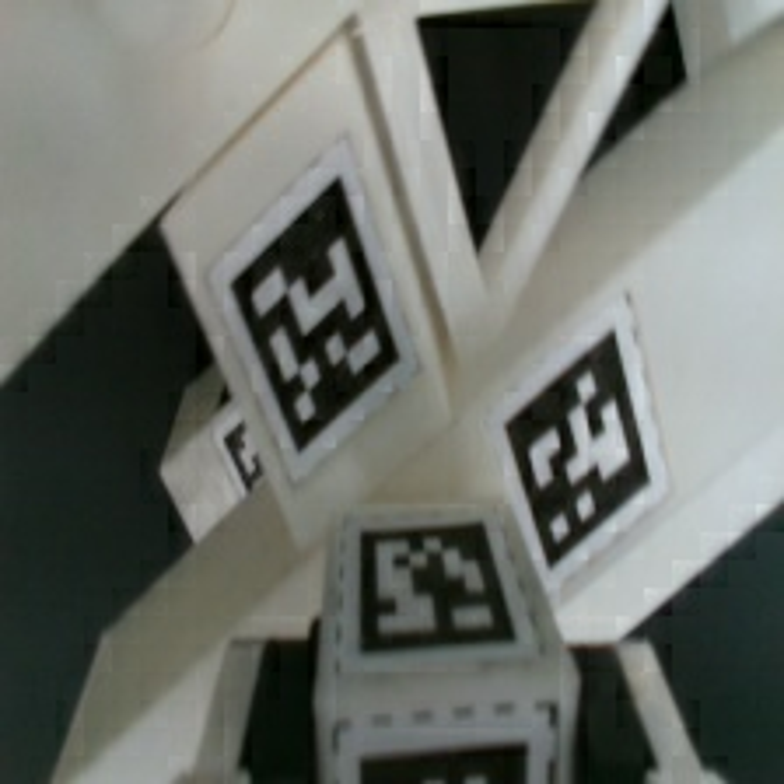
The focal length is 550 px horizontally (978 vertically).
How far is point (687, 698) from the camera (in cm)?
22.9
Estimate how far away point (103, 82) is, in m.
0.08
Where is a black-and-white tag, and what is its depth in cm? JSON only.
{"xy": [309, 299], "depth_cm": 9.4}
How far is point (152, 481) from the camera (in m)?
0.21
